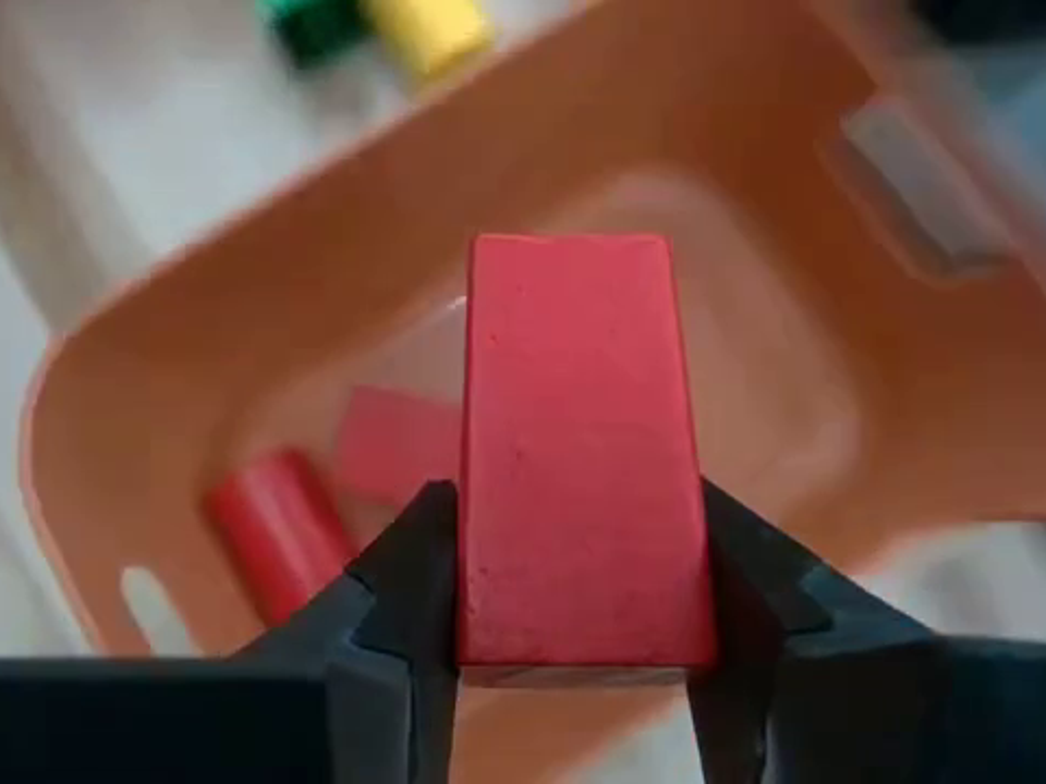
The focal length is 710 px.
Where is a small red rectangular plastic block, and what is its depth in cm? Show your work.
Pixel: (582, 523)
Opposite edges: (465, 459), (696, 459)
Apparent span = 696 - 465 = 231 px
Real span ~ 2.8 cm
Depth = focal length * real span / apparent span = 710 * 2.8 / 231 = 8.6 cm
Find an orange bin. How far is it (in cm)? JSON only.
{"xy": [896, 399], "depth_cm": 20.0}
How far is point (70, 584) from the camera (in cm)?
13.4
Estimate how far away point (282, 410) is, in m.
0.214
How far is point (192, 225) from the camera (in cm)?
23.6
